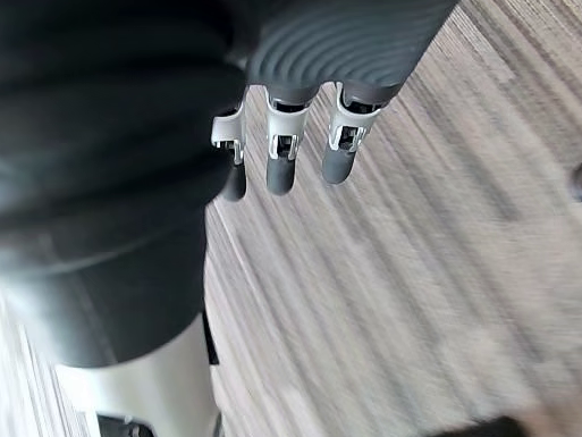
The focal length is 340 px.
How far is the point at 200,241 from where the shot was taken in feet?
0.23

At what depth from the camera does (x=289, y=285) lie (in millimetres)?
678

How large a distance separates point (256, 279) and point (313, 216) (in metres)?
0.18

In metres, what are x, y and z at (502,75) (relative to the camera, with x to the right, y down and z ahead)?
(0.316, -0.216, 0.548)

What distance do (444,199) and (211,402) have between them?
56.3 centimetres

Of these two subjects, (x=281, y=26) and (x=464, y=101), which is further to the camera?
(x=464, y=101)

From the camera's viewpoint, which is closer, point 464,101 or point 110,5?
point 110,5

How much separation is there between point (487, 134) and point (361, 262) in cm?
27.8

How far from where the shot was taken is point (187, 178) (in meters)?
0.06

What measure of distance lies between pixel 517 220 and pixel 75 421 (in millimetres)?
1136

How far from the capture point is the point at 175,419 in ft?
0.22

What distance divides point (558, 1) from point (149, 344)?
0.71 metres

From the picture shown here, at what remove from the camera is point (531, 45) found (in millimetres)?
535

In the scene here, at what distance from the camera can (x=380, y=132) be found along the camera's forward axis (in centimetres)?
61.0

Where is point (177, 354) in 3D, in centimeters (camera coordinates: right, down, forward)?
(-2.2, 2.7, 6.6)

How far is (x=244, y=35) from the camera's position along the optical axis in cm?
6.3

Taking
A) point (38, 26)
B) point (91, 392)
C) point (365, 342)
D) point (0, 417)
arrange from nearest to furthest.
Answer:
point (38, 26), point (91, 392), point (365, 342), point (0, 417)

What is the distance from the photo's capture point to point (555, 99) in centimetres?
52.3

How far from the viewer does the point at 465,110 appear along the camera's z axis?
563 millimetres

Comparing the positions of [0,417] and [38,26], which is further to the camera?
[0,417]

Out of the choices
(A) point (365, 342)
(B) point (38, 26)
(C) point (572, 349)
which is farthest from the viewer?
(A) point (365, 342)

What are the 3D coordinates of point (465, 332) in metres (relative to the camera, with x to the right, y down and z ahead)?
(0.264, 0.173, 0.559)

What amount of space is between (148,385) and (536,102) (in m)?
0.64
